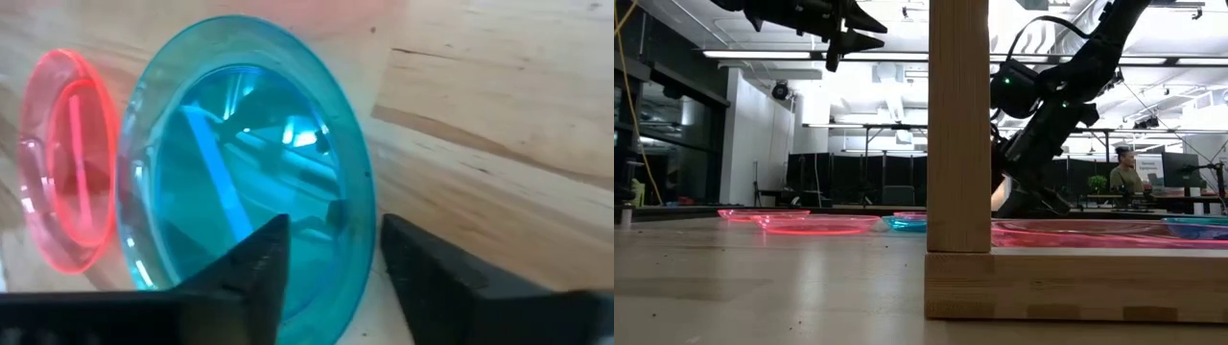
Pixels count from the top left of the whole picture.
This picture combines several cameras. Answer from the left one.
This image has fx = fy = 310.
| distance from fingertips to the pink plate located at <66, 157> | 200 mm |
